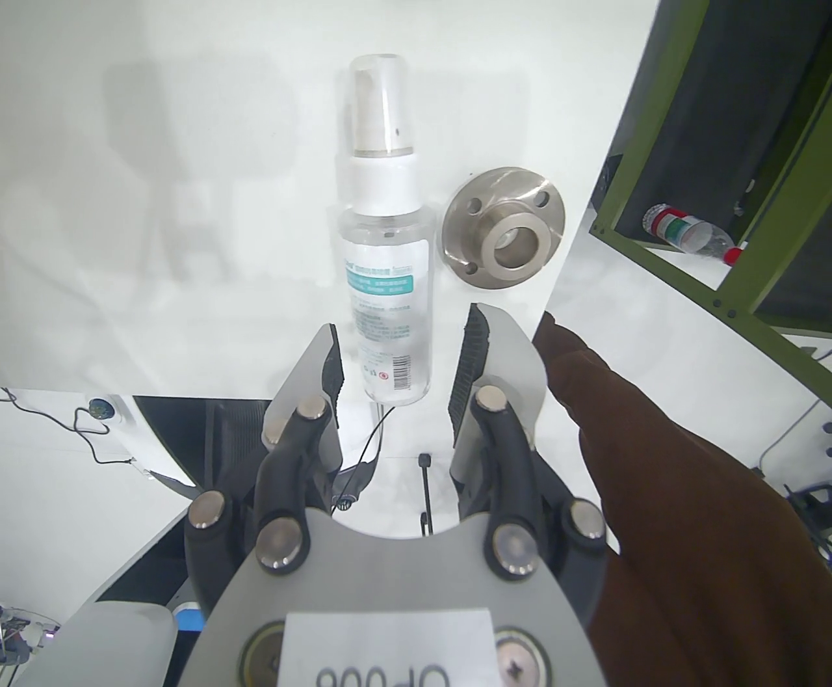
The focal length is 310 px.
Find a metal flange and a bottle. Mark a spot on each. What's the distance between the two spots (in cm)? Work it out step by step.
Metal flange: at (504, 222), depth ≈ 12.3 cm
Bottle: at (677, 228), depth ≈ 56.7 cm
Offset in the image plane ≈ 53.0 cm
Depth offset = 56.7 - 12.3 = 44.4 cm
Straight-line distance = sqrt(offset in the image plane^2 + depth offset^2) = sqrt(53.0^2 + 44.4^2) = 69.1 cm
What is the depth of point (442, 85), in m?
0.113
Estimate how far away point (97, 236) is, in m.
0.142
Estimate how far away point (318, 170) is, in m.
0.130
